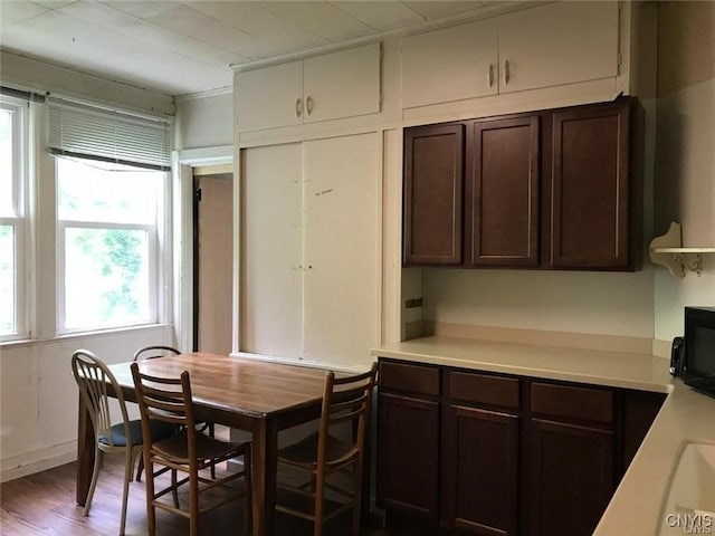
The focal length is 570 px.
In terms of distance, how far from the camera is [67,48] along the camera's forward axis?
3.46m

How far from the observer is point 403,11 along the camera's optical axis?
2.80 metres

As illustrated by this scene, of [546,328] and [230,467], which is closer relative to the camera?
[546,328]

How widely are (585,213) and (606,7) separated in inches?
35.7

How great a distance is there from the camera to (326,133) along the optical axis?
10.8ft

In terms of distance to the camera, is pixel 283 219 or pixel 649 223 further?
pixel 283 219

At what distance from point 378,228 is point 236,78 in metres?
1.47

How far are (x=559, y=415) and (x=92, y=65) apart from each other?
3.56m

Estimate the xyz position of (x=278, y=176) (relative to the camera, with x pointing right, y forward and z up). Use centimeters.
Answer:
(-49, 355, 57)

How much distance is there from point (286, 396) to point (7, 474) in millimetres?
2132

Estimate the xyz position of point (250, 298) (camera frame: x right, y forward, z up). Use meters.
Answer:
(-0.69, 3.70, -0.20)

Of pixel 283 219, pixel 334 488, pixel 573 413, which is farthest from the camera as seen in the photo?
pixel 283 219

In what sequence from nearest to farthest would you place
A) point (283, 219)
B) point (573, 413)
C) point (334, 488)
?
point (573, 413) → point (334, 488) → point (283, 219)

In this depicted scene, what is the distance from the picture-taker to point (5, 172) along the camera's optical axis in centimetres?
358

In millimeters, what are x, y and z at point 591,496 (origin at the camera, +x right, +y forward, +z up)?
(962, 2342, -939)

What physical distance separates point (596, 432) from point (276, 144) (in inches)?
94.1

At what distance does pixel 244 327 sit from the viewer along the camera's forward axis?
12.2 ft

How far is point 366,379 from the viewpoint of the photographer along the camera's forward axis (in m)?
2.78

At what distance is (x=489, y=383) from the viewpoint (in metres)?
2.56

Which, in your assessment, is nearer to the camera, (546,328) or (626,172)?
(626,172)

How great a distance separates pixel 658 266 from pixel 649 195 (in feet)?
1.12

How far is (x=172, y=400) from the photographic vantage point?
2742 mm

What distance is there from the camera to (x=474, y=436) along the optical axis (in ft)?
8.63
